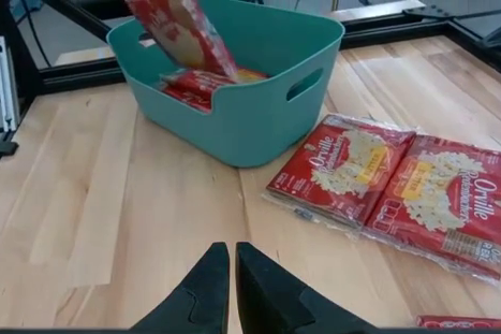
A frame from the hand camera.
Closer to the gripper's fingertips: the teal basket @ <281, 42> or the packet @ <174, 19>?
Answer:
packet
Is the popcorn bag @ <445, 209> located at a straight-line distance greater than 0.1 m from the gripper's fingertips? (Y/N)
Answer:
Y
